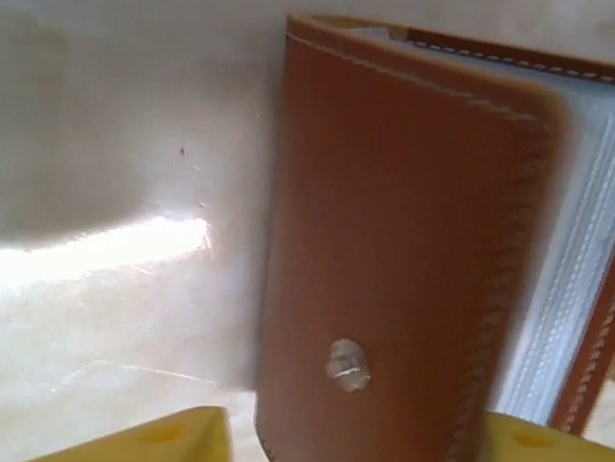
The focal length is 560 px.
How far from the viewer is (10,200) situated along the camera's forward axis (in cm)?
11.2

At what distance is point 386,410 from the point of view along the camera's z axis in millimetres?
98

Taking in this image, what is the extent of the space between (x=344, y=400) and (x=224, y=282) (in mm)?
45

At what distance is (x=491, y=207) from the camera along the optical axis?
0.234 feet

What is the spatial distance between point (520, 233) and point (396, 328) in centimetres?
3.0

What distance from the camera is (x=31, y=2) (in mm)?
99

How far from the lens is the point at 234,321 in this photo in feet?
0.477

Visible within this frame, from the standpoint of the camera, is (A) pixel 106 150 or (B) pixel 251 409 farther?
(B) pixel 251 409

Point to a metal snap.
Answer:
(348,365)

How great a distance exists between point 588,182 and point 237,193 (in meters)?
0.077

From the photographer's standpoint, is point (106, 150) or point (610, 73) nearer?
point (610, 73)

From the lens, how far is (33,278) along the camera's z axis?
0.395 feet

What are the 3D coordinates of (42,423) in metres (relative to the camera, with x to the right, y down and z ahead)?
(-0.064, 0.046, 0.137)

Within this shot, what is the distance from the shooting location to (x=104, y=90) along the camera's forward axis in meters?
0.109

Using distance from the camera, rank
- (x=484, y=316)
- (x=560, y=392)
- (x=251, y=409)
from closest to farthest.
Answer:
(x=484, y=316)
(x=560, y=392)
(x=251, y=409)

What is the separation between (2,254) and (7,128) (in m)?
0.026

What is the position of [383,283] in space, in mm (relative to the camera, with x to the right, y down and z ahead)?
(13, 9, 94)

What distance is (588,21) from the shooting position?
0.482ft
